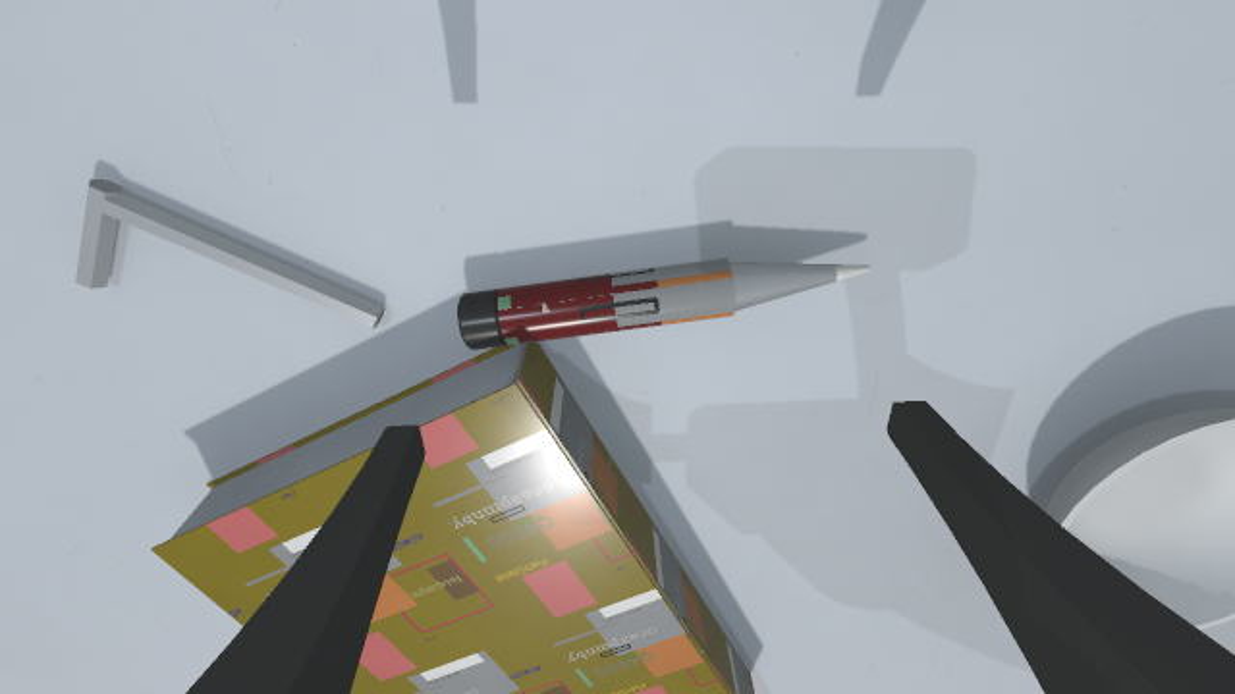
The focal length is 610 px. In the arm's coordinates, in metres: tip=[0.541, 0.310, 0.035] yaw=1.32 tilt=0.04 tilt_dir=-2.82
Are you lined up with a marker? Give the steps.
Marker: pixel (633, 299)
Spot straight below the gripper: (642, 313)
Error right in the image ≈ -0.002 m
Error up in the image ≈ 0.004 m
Image right, in the arm's axes = (cos(yaw), sin(yaw)) = (cos(1.32), sin(1.32)) = (0.248, 0.969)
Image up, in the arm's axes = (-sin(yaw), cos(yaw)) = (-0.969, 0.248)
Move = error right * image right + error up * image up = -0.002 * (0.248, 0.969) + 0.004 * (-0.969, 0.248) = (-0.004, -0.001) m
Goal = tip + move = (0.541, 0.310) + (-0.004, -0.001) = (0.537, 0.309) m
Distance to move = sqrt((-0.004)^2 + (-0.001)^2) = 0.004 m
Lined up (within 0.02 m)? 0.004 < 0.02, so yes
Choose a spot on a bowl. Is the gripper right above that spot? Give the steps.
Bowl: pixel (1162, 509)
Spot straight below the gripper: (642, 313)
Error right in the image ≈ 0.197 m
Error up in the image ≈ -0.095 m
Image right, in the arm's axes = (cos(yaw), sin(yaw)) = (cos(1.32), sin(1.32)) = (0.248, 0.969)
Image up, in the arm's axes = (-sin(yaw), cos(yaw)) = (-0.969, 0.248)
Move = error right * image right + error up * image up = 0.197 * (0.248, 0.969) + (-0.095) * (-0.969, 0.248) = (0.141, 0.167) m
Goal = tip + move = (0.541, 0.310) + (0.141, 0.167) = (0.682, 0.477) m
Distance to move = sqrt(0.141^2 + 0.167^2) = 0.219 m
Lined up (within 0.02 m)? 0.219 >= 0.02, so no
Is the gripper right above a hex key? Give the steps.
Hex key: pixel (203, 243)
Spot straight below the gripper: (642, 313)
Error right in the image ≈ -0.123 m
Error up in the image ≈ 0.021 m
Image right, in the arm's axes = (cos(yaw), sin(yaw)) = (cos(1.32), sin(1.32)) = (0.248, 0.969)
Image up, in the arm's axes = (-sin(yaw), cos(yaw)) = (-0.969, 0.248)
Move = error right * image right + error up * image up = -0.123 * (0.248, 0.969) + 0.021 * (-0.969, 0.248) = (-0.051, -0.114) m
Goal = tip + move = (0.541, 0.310) + (-0.051, -0.114) = (0.490, 0.196) m
Distance to move = sqrt((-0.051)^2 + (-0.114)^2) = 0.125 m
Lined up (within 0.02 m)? 0.125 >= 0.02, so no
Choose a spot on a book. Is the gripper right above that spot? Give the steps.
Book: pixel (479, 546)
Spot straight below the gripper: (642, 313)
Error right in the image ≈ -0.053 m
Error up in the image ≈ -0.074 m
Image right, in the arm's axes = (cos(yaw), sin(yaw)) = (cos(1.32), sin(1.32)) = (0.248, 0.969)
Image up, in the arm's axes = (-sin(yaw), cos(yaw)) = (-0.969, 0.248)
Move = error right * image right + error up * image up = -0.053 * (0.248, 0.969) + (-0.074) * (-0.969, 0.248) = (0.059, -0.070) m
Goal = tip + move = (0.541, 0.310) + (0.059, -0.070) = (0.600, 0.240) m
Distance to move = sqrt(0.059^2 + (-0.070)^2) = 0.092 m
Lined up (within 0.02 m)? 0.092 >= 0.02, so no
